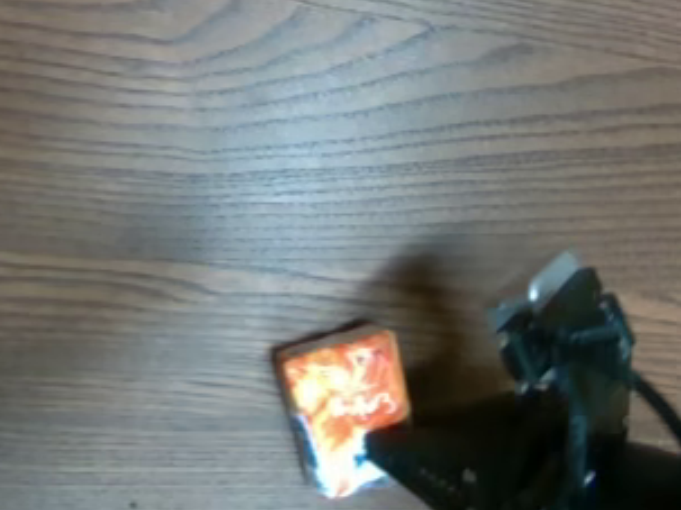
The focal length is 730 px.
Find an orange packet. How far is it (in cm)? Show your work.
Location: (340, 371)
Endpoints: (331, 336), (372, 484)
Apparent size = sqrt((372 - 331)**2 + (484 - 336)**2) = 154 px
Real size ~ 7.4 cm
Distance = focal length * real size / apparent size = 730 * 7.4 / 154 = 35.1 cm
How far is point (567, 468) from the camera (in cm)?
26.9
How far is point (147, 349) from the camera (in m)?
0.335
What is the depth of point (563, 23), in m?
0.361
